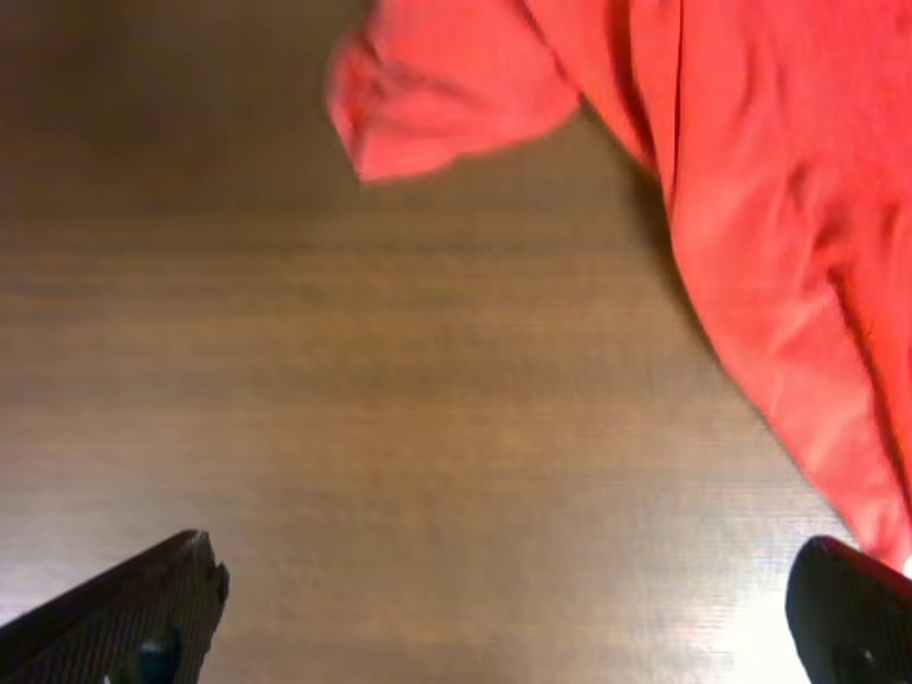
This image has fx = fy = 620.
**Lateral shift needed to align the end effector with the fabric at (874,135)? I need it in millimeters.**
Looks like 171 mm right.

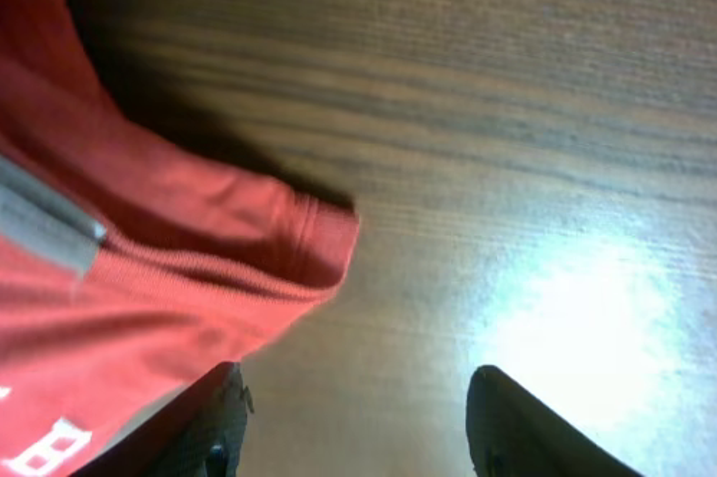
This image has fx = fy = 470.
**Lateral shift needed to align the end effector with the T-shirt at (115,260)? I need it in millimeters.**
Looks like 75 mm left.

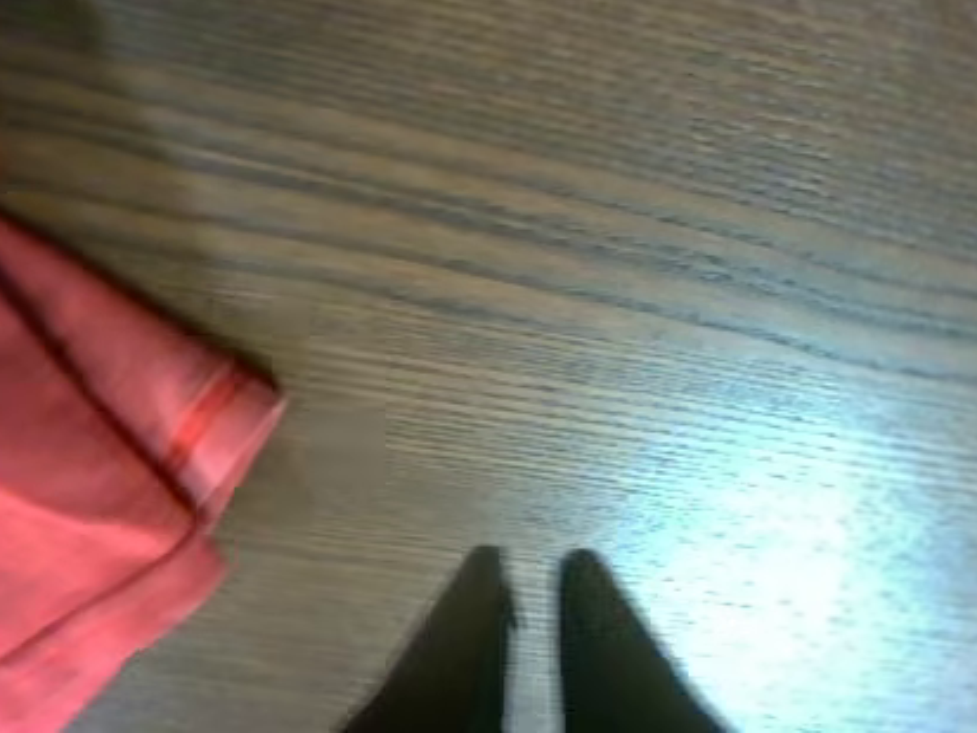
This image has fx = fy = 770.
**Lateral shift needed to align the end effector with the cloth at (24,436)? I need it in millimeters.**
Looks like 97 mm left.

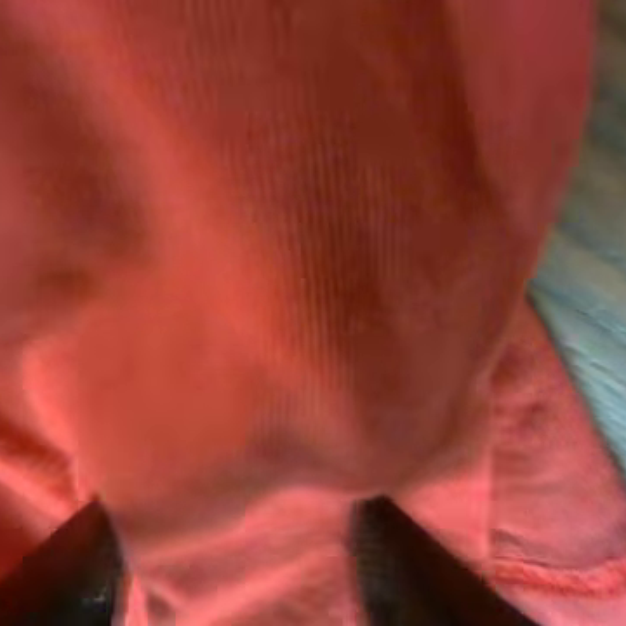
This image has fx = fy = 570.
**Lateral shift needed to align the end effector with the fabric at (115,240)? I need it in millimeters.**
Looks like 19 mm left.

